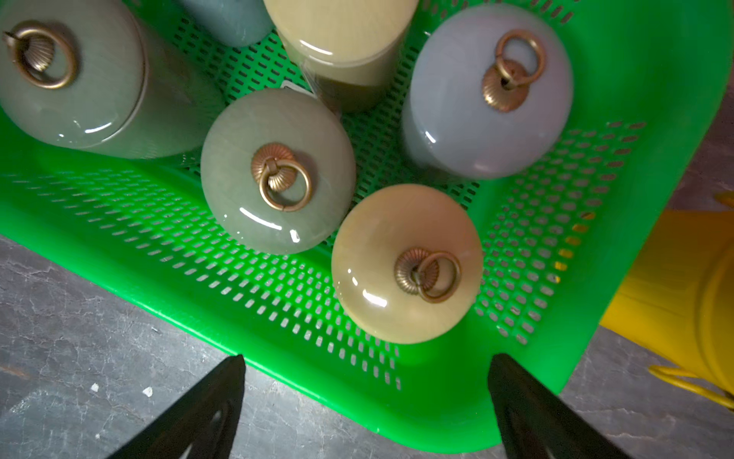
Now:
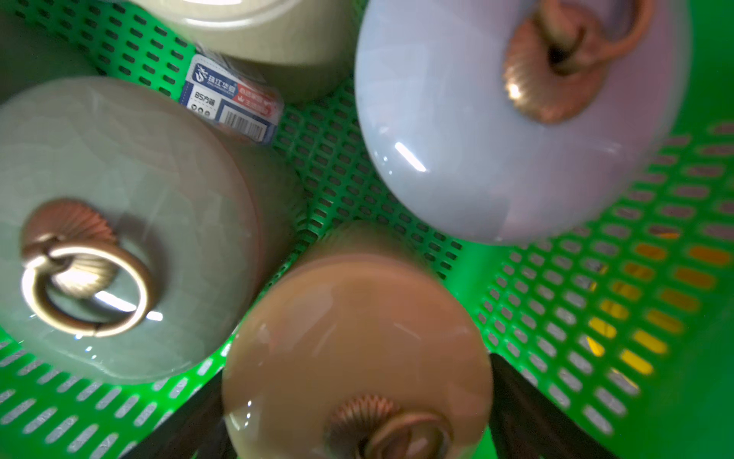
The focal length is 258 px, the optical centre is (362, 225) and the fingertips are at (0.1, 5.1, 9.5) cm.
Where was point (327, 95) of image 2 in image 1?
[371, 108]
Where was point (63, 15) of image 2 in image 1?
[199, 54]
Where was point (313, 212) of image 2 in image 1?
[361, 181]
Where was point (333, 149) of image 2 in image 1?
[373, 144]
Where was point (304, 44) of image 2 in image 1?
[374, 76]
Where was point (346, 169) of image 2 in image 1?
[382, 158]
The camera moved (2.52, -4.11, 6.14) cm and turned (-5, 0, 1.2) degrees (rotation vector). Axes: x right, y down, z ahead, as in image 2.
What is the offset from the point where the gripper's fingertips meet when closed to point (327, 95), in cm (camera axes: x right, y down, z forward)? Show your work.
Same point in image 1: (371, 108)
Lens distortion: small
Without the rotation = (371, 108) rotated by (5, 0, -1.2) degrees = (369, 79)
Shift in x = 369 − 327 = 42 px
Pixels from centre = 369 − 362 = 7 px
Depth = (focal length × move right − pixels from centre × move ahead) ÷ shift = (258 × 2.52 − 7 × 6.14) ÷ 42 = (650.16 − 42.98) ÷ 42 = 607.18 ÷ 42 = 14.5 cm
Right of the camera ≈ -2.0 cm
Down from the camera ≈ -6.8 cm
From the fingertips = (right, down, depth) − fingertips = (-2.0, -6.8, 14.5) − (0.1, 5.1, 9.5) = (-2.1, -11.9, 5.0) cm
Would the fingertips close on that exact spot? no
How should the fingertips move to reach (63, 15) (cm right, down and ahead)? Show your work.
Same point in image 1: (199, 54)
Lens distortion: small
Without the rotation = (199, 54) rotated by (5, 0, -1.2) degrees = (184, 23)
Shift in x = 184 − 63 = 121 px
Pixels from centre = 184 − 362 = -178 px
Depth = (focal length × move right − pixels from centre × move ahead) ÷ shift = (258 × 2.52 − (-178) × 6.14) ÷ 121 = (650.16 − (-1092.92)) ÷ 121 = 1743.08 ÷ 121 = 14.4 cm
Right of the camera ≈ -16.8 cm
Down from the camera ≈ -10.9 cm
From the fingertips = (right, down, depth) − fingertips = (-16.8, -10.9, 14.4) − (0.1, 5.1, 9.5) = (-16.9, -16.0, 4.9) cm
Would the fingertips close on that exact spot? no
